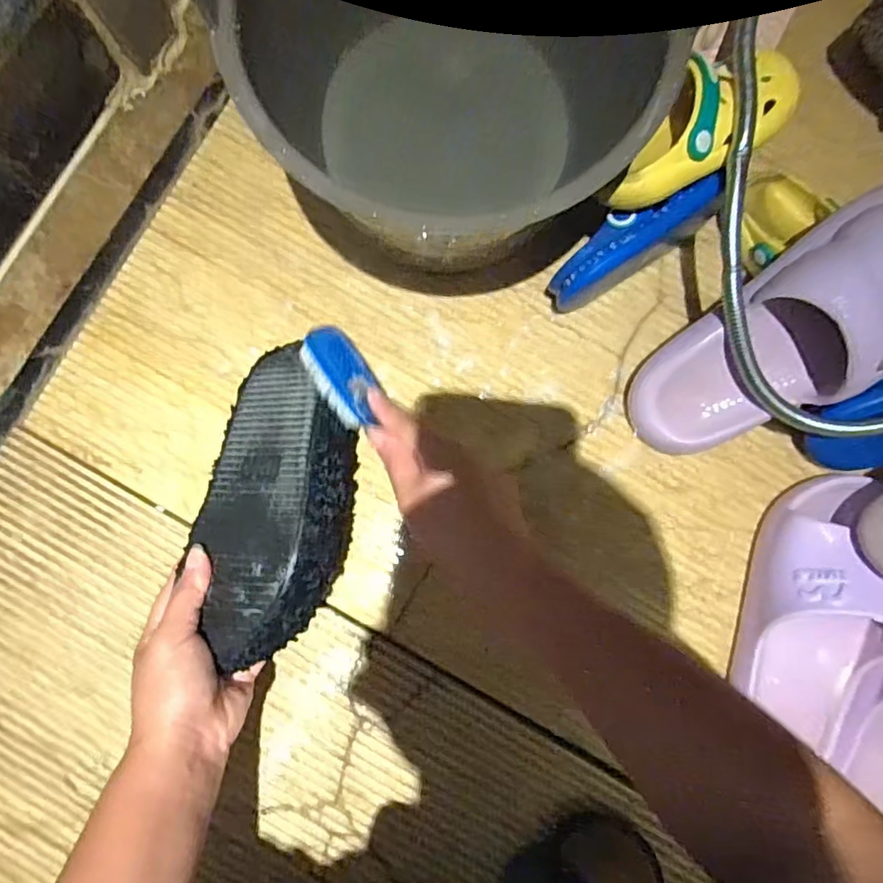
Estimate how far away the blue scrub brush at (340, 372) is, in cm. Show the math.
Edge pixels: (312, 329), (372, 426)
Physical size across the line of sight ≈ 8.6 cm
Size in the image = sqrt((372 - 312)^2 + (426 - 329)^2) = 114 px
Focal length ≈ 570 px
Depth = focal length * physical size / size in the image = 570 * 8.6 / 114 = 43.0 cm
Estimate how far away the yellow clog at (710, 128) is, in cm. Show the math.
Edge pixels: (605, 204), (794, 67)
Physical size across the line of sight ≈ 16.8 cm
Size in the image = sqrt((794 - 605)^2 + (204 - 67)^2) = 233 px
Depth = focal length * physical size / size in the image = 570 * 16.8 / 233 = 41.1 cm
